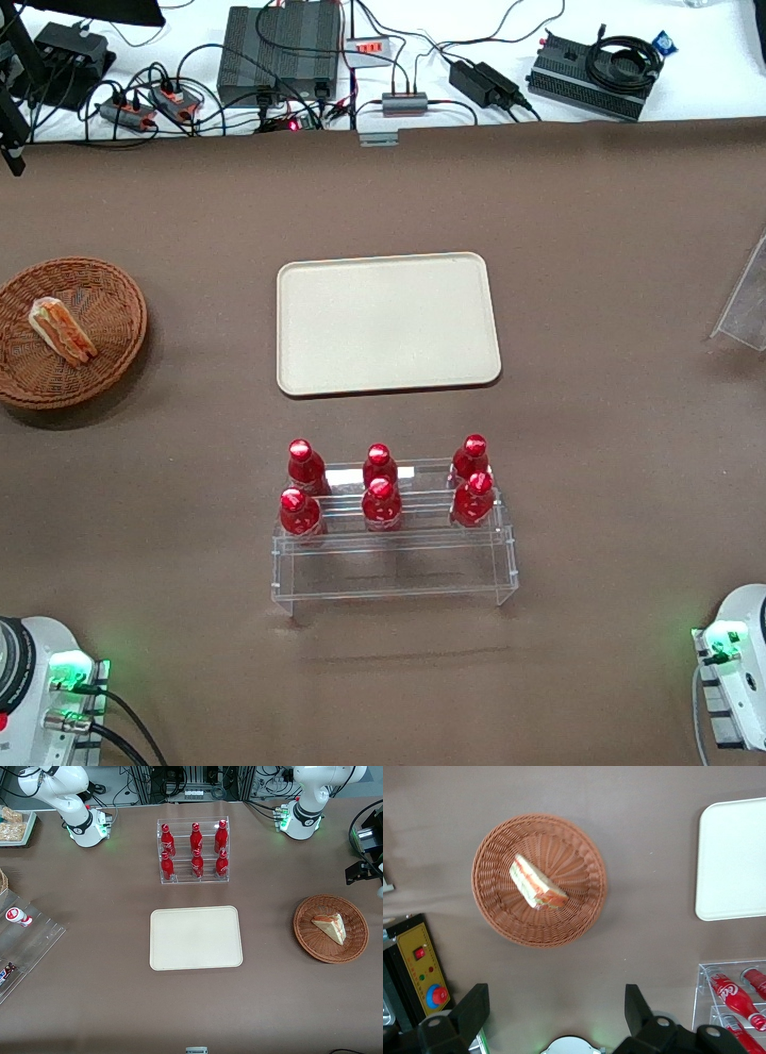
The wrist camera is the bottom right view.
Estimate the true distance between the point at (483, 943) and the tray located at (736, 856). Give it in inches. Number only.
25.5

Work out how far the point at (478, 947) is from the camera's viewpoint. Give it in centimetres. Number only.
60.9

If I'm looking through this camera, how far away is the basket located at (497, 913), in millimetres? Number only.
545

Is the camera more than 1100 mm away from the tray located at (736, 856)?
No

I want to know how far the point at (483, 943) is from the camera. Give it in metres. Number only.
0.605

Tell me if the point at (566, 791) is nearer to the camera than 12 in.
No

